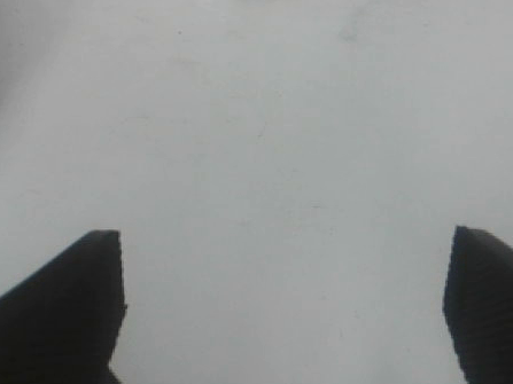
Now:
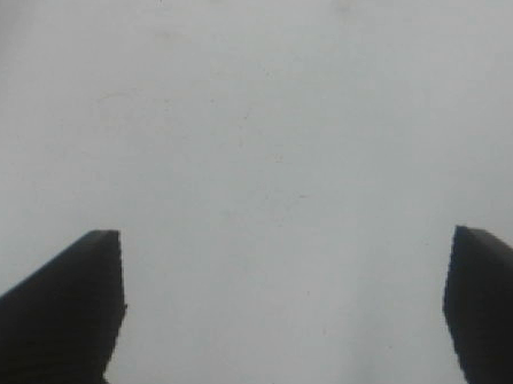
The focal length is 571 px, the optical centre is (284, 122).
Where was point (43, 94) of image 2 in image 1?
[66, 116]
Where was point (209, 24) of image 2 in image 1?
[224, 51]
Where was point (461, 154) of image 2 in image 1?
[471, 164]
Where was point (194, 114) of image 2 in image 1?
[210, 131]
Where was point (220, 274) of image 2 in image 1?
[235, 280]
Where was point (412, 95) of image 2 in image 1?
[420, 111]
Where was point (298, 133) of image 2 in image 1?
[311, 147]
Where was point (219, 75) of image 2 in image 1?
[234, 96]
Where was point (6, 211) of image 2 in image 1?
[27, 222]
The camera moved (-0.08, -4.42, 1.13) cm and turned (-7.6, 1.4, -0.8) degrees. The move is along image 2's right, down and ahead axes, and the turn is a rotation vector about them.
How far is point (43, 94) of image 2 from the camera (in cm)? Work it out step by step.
Match in image 1: (66, 116)
Lens distortion: small
With the camera's turn undone = (66, 116) rotated by (7.6, -1.4, 0.8) degrees = (48, 36)
Shift in y = 36 - 94 = -58 px
Pixels from centre = 36 - 122 = -86 px
Depth = (focal length * move down - pixels from centre * move ahead) / shift = (571 * (-4.42) - (-86) * 1.13) / (-58) = (-2523.82 - (-97.18)) / (-58) = -2426.64 / (-58) = 41.8 cm
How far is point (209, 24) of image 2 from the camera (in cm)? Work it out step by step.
Match in image 1: (224, 51)
Lens distortion: small
With the camera's turn undone = (224, 51) rotated by (7.6, -1.4, 0.8) degrees = (210, -29)
Shift in y = -29 - 24 = -53 px
Pixels from centre = -29 - 122 = -151 px
Depth = (focal length * move down - pixels from centre * move ahead) / shift = (571 * (-4.42) - (-151) * 1.13) / (-53) = (-2523.82 - (-170.63)) / (-53) = -2353.19 / (-53) = 44.4 cm
